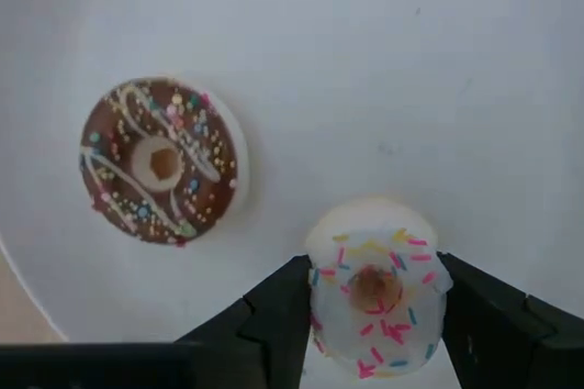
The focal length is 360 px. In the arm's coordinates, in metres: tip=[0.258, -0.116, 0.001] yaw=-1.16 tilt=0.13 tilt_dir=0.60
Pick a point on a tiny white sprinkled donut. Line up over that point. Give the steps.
Tiny white sprinkled donut: pixel (373, 287)
Going straight down, the gripper lands at: (368, 262)
Error right in the picture ≈ 0.000 m
Error up in the picture ≈ 0.001 m
Picture right, in the arm's axes = (cos(yaw), sin(yaw)) = (cos(-1.16), sin(-1.16)) = (0.399, -0.917)
Picture up, in the arm's axes = (-sin(yaw), cos(yaw)) = (0.917, 0.399)
Move = error right * picture right + error up * picture up = 0.000 * (0.399, -0.917) + 0.001 * (0.917, 0.399) = (0.001, 0.000) m
Goal = tip + move = (0.258, -0.116) + (0.001, 0.000) = (0.259, -0.116) m
Distance to move = sqrt(0.001^2 + 0.000^2) = 0.001 m
Lined up before moving (within 0.02 m)? 0.001 < 0.02, so yes
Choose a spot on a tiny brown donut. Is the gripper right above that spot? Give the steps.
Tiny brown donut: pixel (163, 159)
Going straight down, the gripper lands at: (368, 262)
Error right in the picture ≈ -0.058 m
Error up in the picture ≈ 0.032 m
Picture right, in the arm's axes = (cos(yaw), sin(yaw)) = (cos(-1.16), sin(-1.16)) = (0.399, -0.917)
Picture up, in the arm's axes = (-sin(yaw), cos(yaw)) = (0.917, 0.399)
Move = error right * picture right + error up * picture up = -0.058 * (0.399, -0.917) + 0.032 * (0.917, 0.399) = (0.006, 0.066) m
Goal = tip + move = (0.258, -0.116) + (0.006, 0.066) = (0.264, -0.050) m
Distance to move = sqrt(0.006^2 + 0.066^2) = 0.066 m
Lined up (within 0.02 m)? 0.066 >= 0.02, so no
